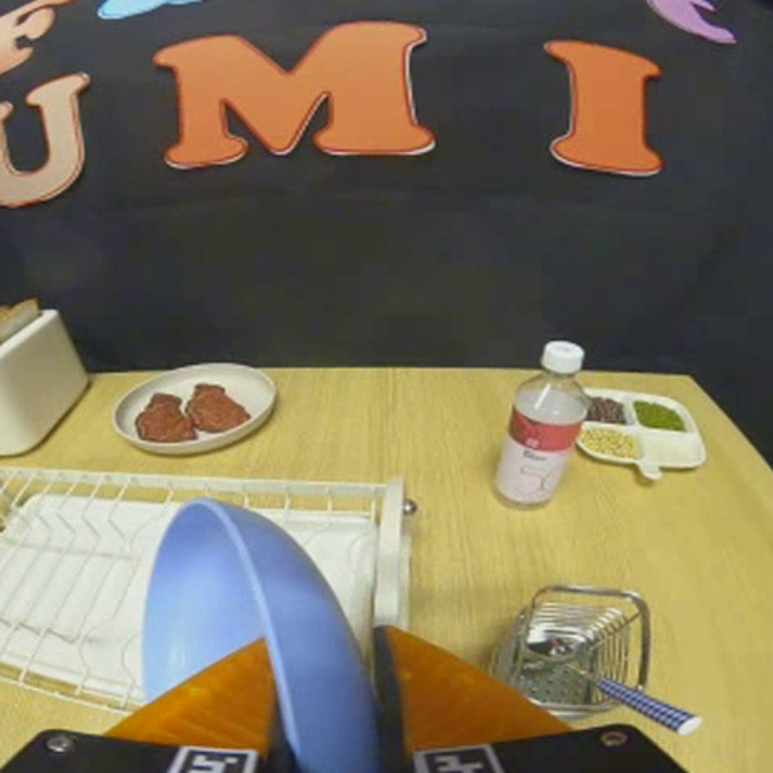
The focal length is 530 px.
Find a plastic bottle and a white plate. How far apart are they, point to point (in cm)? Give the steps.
Plastic bottle: pixel (549, 409), depth: about 39.2 cm
White plate: pixel (233, 377), depth: about 66.8 cm
Gap in the image plane: about 30.3 cm
Depth gap = 66.8 - 39.2 = 27.6 cm
Total distance = sqrt(gap in the image plane^2 + depth gap^2) = sqrt(30.3^2 + 27.6^2) = 41.0 cm
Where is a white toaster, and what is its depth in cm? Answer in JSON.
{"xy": [4, 393], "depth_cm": 52.9}
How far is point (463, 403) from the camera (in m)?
0.613
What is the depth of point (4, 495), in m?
0.517
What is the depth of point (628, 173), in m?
0.474
